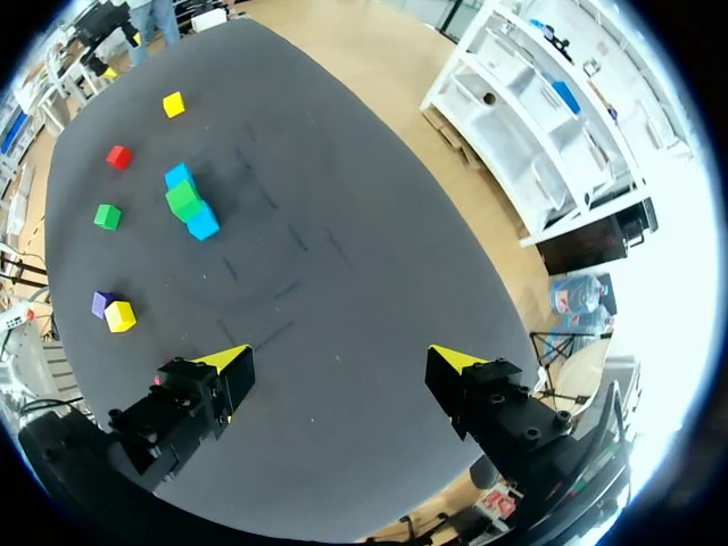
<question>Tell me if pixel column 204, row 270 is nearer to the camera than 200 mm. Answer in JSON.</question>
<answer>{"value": false}</answer>
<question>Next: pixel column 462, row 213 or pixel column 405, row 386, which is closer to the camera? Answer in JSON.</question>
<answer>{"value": "pixel column 405, row 386"}</answer>
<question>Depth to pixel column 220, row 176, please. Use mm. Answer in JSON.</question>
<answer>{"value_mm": 268}</answer>
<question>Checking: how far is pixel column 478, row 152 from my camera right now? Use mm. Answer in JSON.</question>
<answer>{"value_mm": 1152}</answer>
